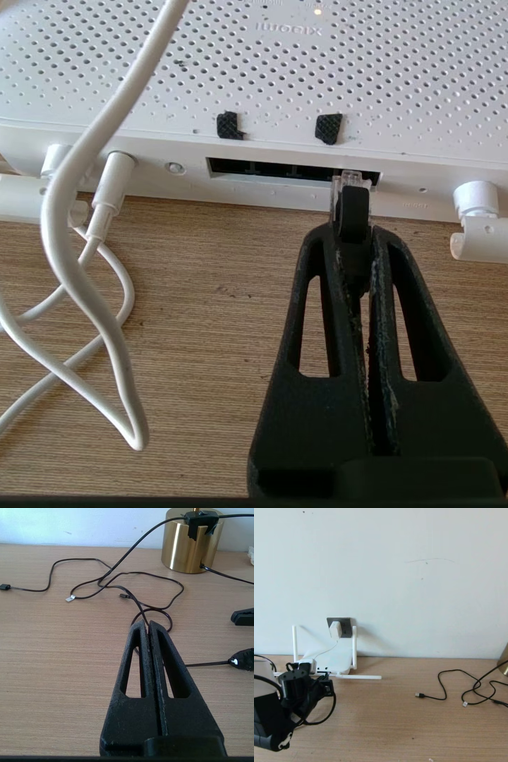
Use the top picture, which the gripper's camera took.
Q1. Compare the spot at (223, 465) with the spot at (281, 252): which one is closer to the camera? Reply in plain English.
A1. Checking the spot at (223, 465) against the spot at (281, 252), the one with less depth is the spot at (223, 465).

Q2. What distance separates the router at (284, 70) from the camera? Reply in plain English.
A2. In camera coordinates, the router at (284, 70) has a depth of 0.176 meters.

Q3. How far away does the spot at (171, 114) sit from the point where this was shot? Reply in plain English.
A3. Seen from the camera, the spot at (171, 114) lies at a depth of 0.170 meters.

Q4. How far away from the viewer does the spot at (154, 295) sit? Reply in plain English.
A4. The estimated depth of the spot at (154, 295) from the camera is 0.182 meters.

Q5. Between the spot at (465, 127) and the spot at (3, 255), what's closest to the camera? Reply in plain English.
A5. Comparing the spot at (465, 127) with the spot at (3, 255), the nearer to the camera is the spot at (465, 127).

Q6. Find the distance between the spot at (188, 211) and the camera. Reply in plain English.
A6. The camera is separated from the spot at (188, 211) by 0.198 meters.

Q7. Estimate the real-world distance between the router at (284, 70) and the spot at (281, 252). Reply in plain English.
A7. The distance of the router at (284, 70) from the spot at (281, 252) is about 0.070 meters.

